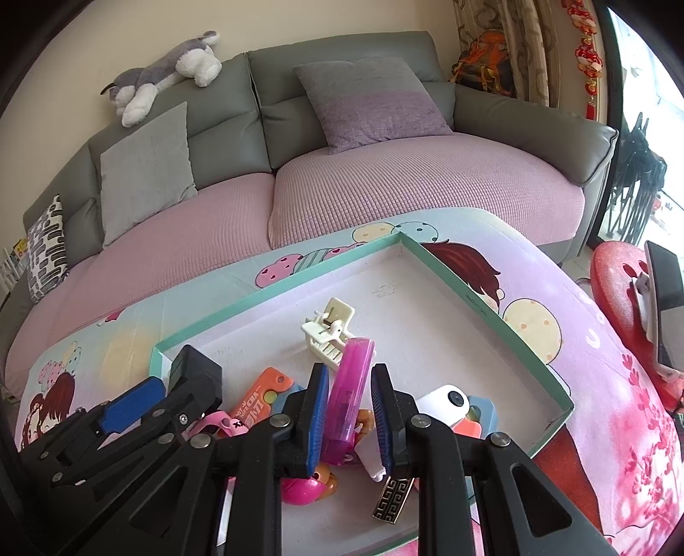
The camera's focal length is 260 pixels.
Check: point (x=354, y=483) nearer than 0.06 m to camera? No
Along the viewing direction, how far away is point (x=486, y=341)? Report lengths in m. I'd say 0.191 m.
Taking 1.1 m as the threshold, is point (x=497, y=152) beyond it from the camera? No
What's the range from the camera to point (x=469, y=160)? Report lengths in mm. Approximately 489 mm.
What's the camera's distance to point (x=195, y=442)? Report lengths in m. Point (x=195, y=442) sits about 0.063 m away.
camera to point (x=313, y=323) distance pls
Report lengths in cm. It's about 18.0 cm away.
